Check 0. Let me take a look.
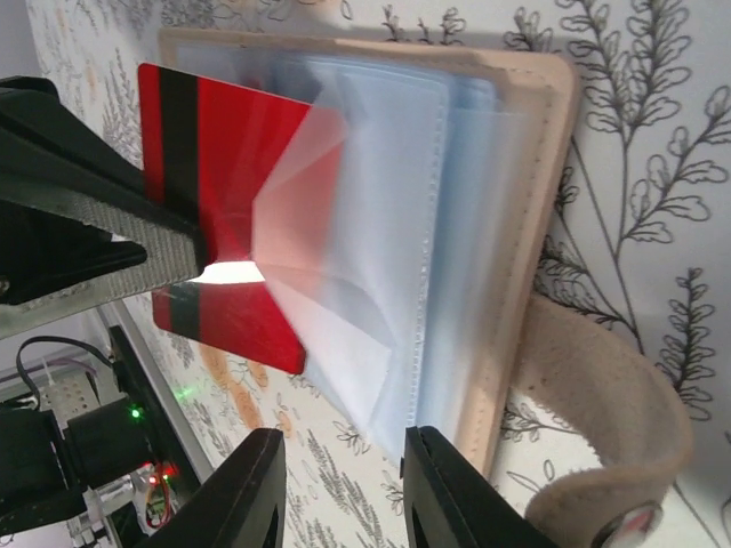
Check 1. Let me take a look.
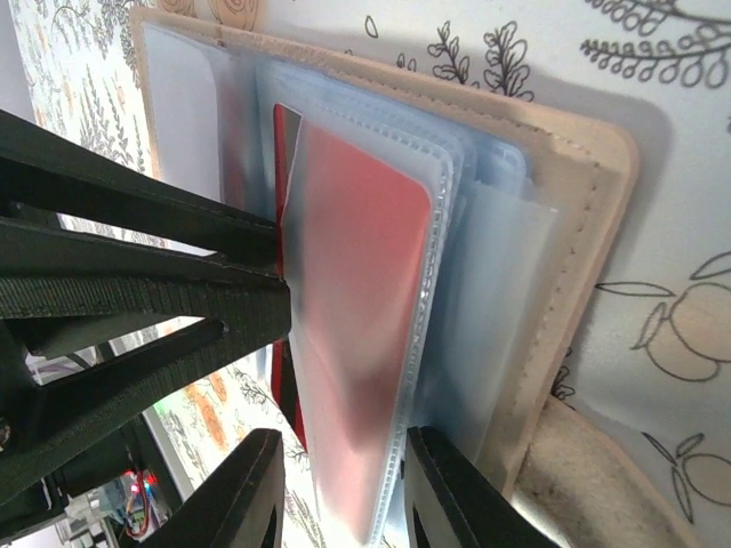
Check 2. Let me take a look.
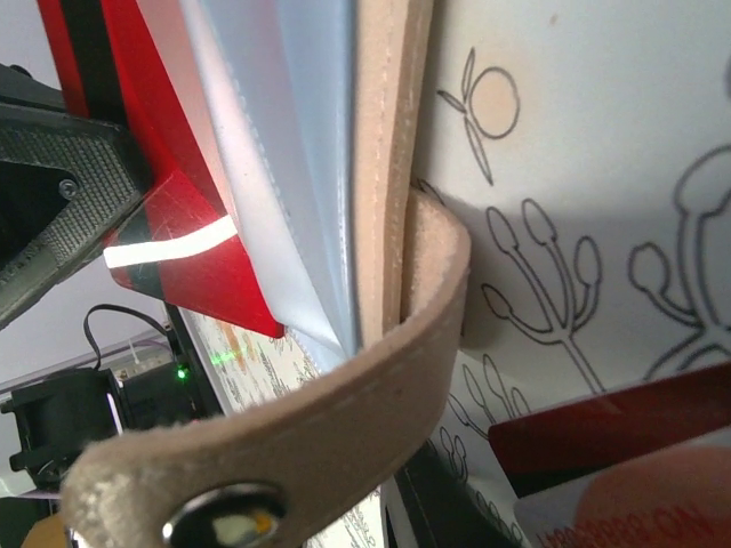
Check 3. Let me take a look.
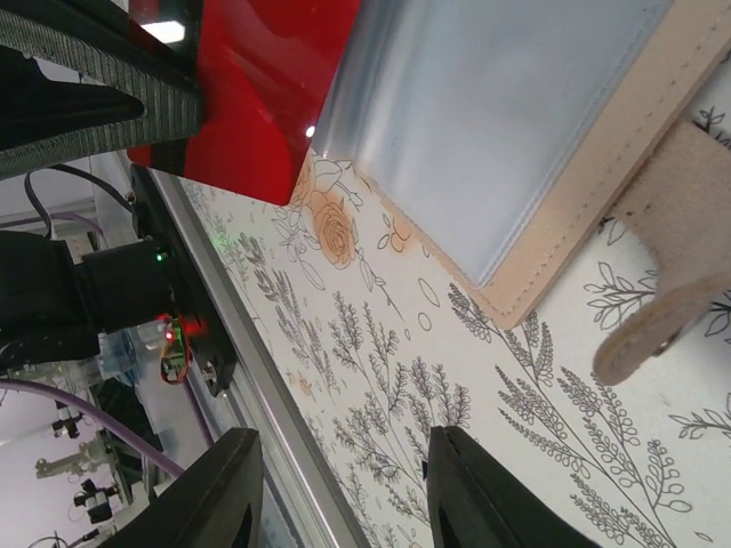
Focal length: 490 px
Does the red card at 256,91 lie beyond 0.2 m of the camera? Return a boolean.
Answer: false
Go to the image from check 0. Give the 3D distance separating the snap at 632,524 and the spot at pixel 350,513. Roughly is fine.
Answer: 0.13 m
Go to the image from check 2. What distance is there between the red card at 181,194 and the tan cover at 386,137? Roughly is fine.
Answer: 0.06 m
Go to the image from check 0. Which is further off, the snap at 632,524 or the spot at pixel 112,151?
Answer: the spot at pixel 112,151
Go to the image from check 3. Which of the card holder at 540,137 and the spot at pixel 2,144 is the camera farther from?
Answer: the spot at pixel 2,144
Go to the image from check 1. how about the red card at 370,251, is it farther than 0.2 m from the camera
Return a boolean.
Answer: false
